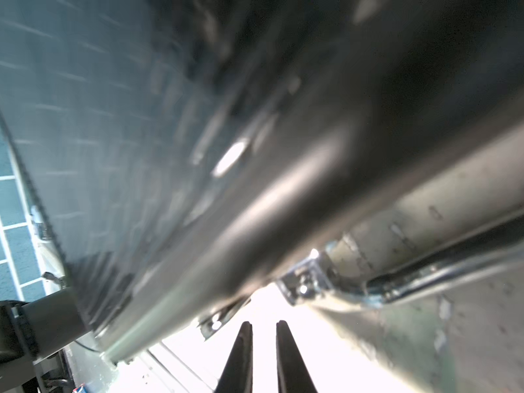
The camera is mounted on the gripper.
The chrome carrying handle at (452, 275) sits 73 mm from the gripper's fingertips.
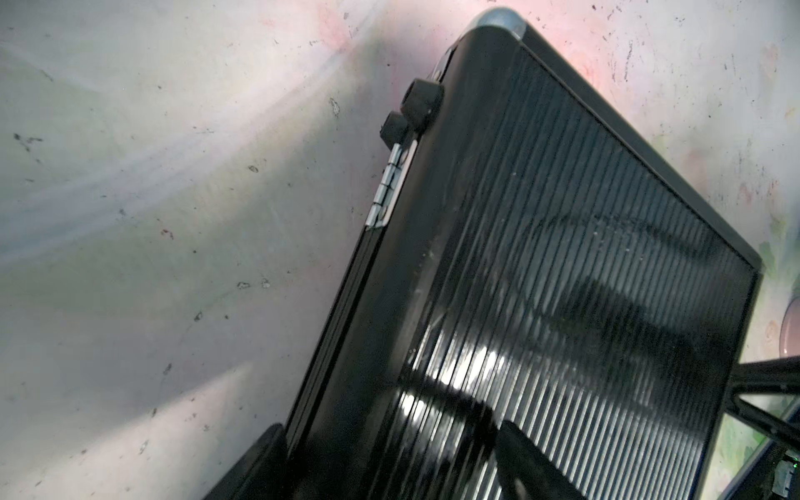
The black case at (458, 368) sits 28 mm from the gripper's fingertips.
